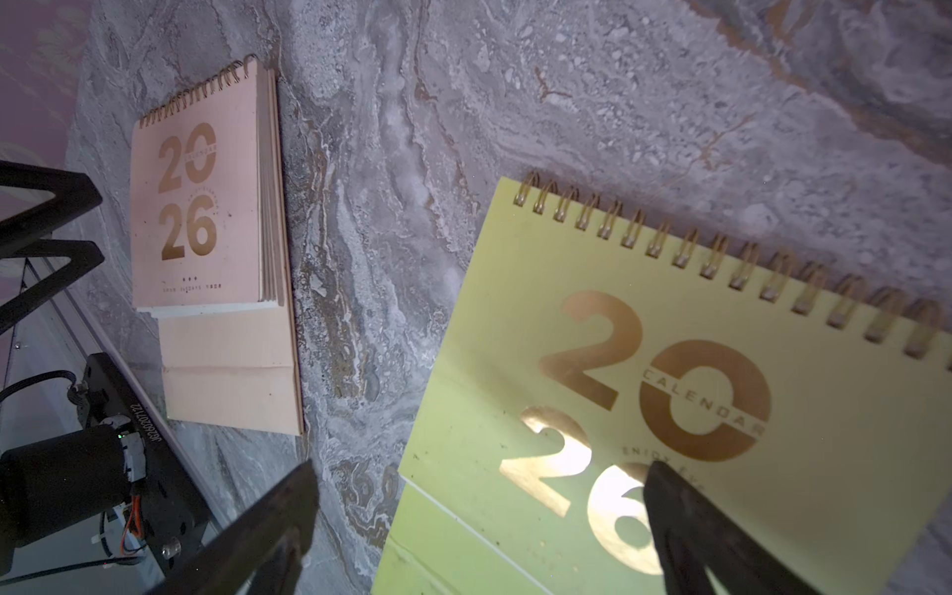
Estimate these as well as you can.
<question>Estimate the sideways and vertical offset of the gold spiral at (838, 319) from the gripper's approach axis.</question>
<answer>Right by 10.3 cm / up by 3.9 cm</answer>
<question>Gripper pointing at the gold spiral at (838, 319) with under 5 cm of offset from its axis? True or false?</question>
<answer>False</answer>
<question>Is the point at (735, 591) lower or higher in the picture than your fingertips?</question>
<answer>Lower</answer>
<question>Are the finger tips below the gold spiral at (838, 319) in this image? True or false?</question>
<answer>True</answer>
